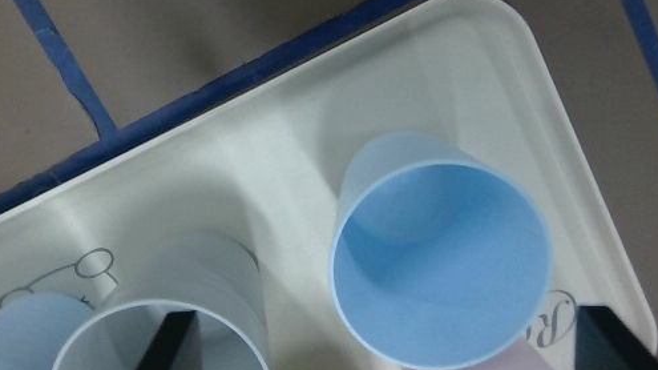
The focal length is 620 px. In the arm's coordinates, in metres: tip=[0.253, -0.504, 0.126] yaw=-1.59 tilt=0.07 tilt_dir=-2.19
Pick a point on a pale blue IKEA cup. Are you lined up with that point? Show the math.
Pale blue IKEA cup: at (440, 264)
Going straight down, the gripper lands at: (347, 180)
Offset right in the image ≈ 0.038 m
Offset up in the image ≈ -0.031 m
Image right, in the arm's axes = (cos(yaw), sin(yaw)) = (cos(-1.59), sin(-1.59)) = (-0.019, -1.000)
Image up, in the arm's axes = (-sin(yaw), cos(yaw)) = (1.000, -0.019)
Move = offset right * image right + offset up * image up = 0.038 * (-0.019, -1.000) + (-0.031) * (1.000, -0.019) = (-0.032, -0.037) m
New position = tip + move = (0.253, -0.504) + (-0.032, -0.037) = (0.221, -0.541) m
Distance to move = sqrt((-0.032)^2 + (-0.037)^2) = 0.049 m
Lined up (within 0.02 m)? 0.049 >= 0.02, so no
